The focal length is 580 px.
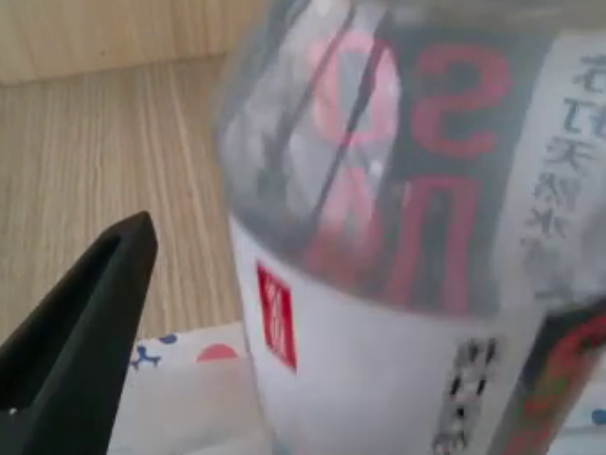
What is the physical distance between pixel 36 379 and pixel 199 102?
31.5cm

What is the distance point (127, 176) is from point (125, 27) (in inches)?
4.90

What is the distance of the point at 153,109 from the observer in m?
0.375

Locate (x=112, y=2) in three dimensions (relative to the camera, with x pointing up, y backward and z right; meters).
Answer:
(0.141, -0.380, -0.119)

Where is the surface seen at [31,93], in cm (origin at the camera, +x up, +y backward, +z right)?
(8.6, -39.1, -17.6)

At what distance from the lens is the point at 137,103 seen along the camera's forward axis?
0.379 metres

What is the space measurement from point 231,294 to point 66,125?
0.579 feet

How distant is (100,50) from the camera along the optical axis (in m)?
0.398

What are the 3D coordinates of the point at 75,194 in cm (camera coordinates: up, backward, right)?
(1.7, -31.1, -11.8)

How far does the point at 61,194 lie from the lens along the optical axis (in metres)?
0.311

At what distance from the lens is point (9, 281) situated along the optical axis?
26.5 centimetres

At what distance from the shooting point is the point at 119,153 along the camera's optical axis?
0.339 metres

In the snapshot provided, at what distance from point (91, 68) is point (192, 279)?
21.2 centimetres

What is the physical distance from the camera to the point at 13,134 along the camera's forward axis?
0.355 m

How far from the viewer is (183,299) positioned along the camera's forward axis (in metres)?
0.255

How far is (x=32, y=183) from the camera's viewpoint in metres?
0.318
